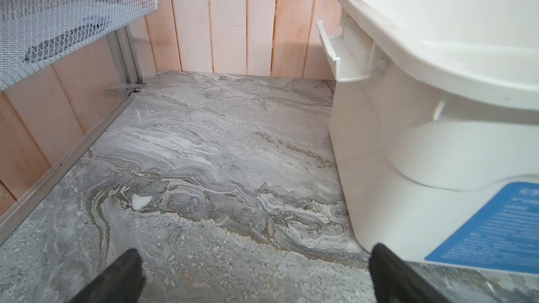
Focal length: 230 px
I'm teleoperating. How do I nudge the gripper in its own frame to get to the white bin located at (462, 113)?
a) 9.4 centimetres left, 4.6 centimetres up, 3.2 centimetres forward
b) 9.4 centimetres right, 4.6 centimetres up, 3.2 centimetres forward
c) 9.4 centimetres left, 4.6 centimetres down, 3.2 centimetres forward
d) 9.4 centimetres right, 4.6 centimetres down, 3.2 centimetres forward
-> b
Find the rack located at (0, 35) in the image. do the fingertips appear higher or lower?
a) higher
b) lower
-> b
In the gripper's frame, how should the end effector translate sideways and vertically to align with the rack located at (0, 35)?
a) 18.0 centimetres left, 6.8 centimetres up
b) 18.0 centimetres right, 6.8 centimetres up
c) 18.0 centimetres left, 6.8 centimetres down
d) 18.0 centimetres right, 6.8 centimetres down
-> a
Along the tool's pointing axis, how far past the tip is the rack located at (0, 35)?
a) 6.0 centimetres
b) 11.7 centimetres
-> b
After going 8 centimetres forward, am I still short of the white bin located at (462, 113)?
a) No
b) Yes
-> a
